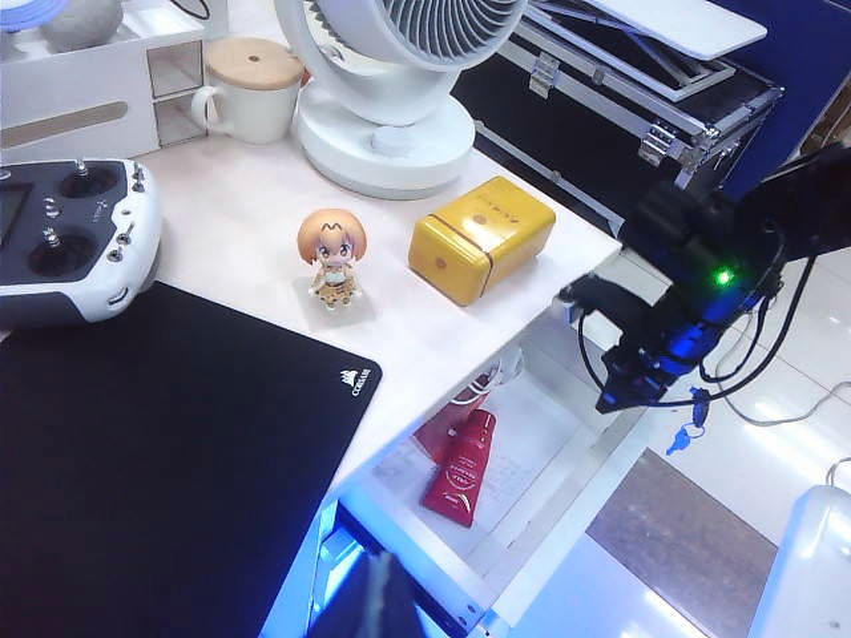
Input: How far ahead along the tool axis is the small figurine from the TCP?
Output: approximately 38cm
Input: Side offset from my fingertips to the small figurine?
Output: left: 8cm
